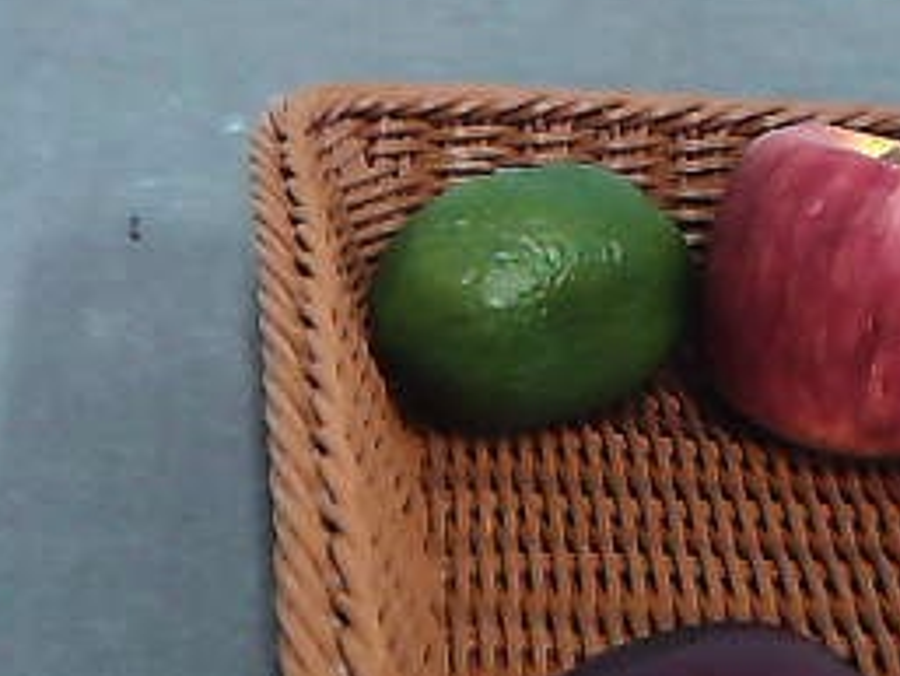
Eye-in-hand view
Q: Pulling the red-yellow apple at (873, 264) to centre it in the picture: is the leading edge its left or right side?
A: left
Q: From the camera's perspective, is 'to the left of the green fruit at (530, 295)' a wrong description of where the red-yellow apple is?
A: yes
